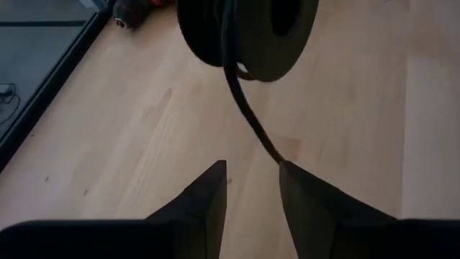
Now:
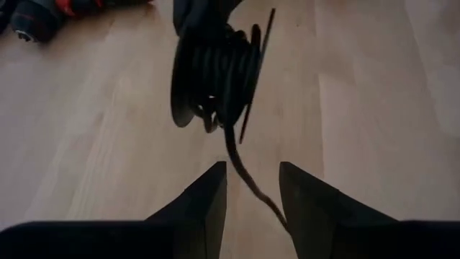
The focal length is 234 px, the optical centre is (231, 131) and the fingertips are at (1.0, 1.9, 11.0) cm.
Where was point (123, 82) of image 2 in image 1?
[192, 63]
